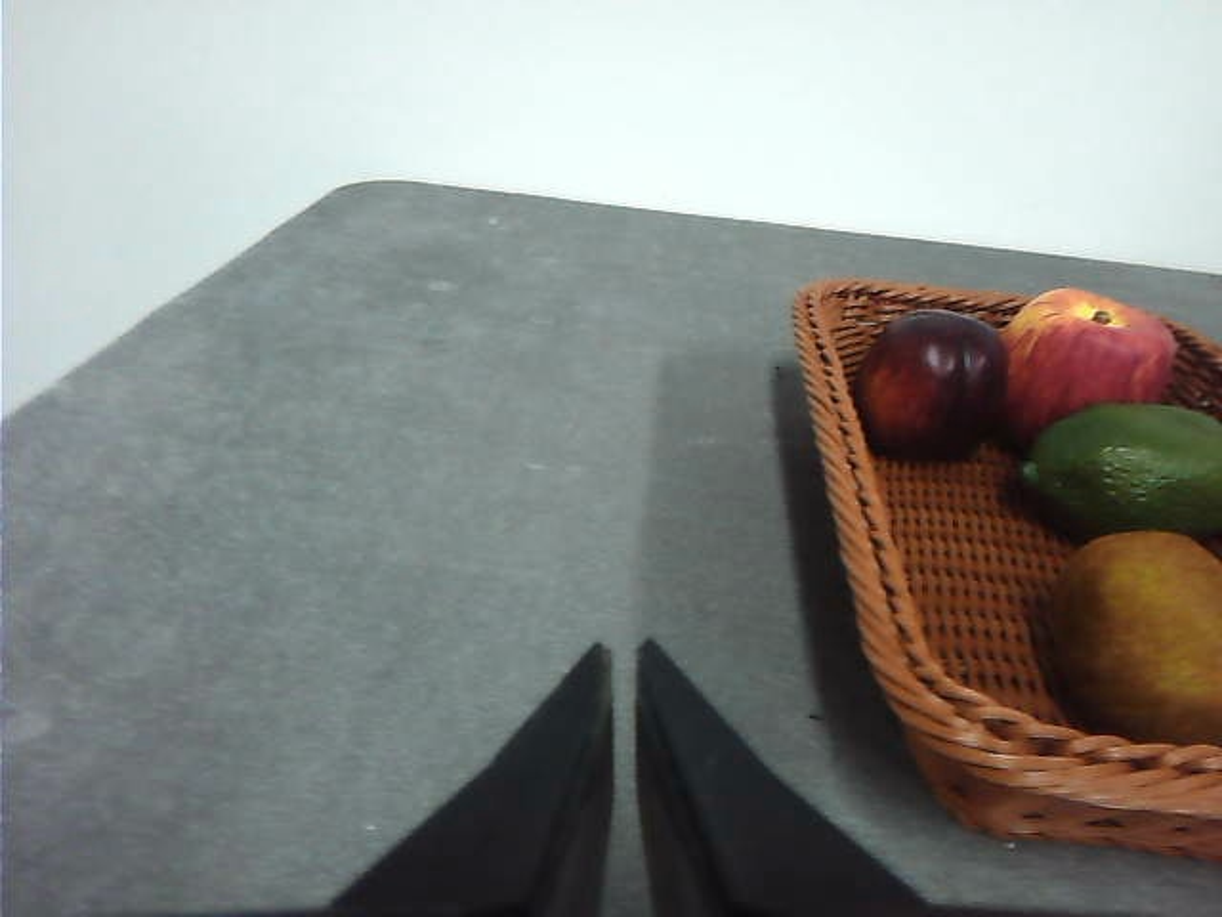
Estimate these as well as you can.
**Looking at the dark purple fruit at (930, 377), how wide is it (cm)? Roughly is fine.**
~6 cm.

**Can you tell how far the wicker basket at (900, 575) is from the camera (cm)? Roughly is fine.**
~24 cm.

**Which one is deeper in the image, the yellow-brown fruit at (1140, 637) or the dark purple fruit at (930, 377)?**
The dark purple fruit.

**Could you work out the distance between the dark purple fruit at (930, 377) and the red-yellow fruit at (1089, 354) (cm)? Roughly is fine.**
~6 cm.

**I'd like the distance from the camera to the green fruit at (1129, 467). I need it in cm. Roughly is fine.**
~32 cm.

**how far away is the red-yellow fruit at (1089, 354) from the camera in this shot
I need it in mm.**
~357 mm.

